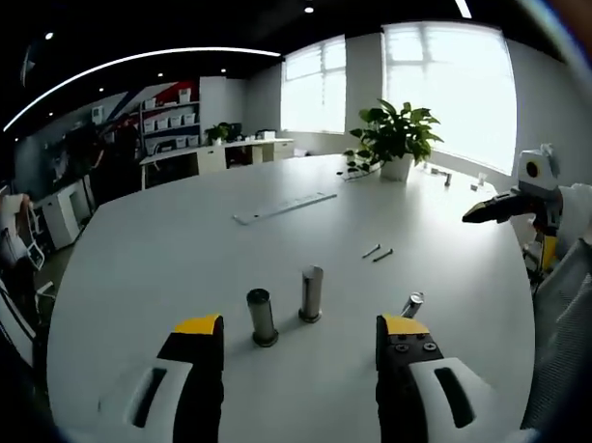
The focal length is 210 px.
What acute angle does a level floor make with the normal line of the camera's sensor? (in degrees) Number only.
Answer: 26
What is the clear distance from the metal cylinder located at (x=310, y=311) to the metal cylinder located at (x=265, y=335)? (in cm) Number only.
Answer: 3
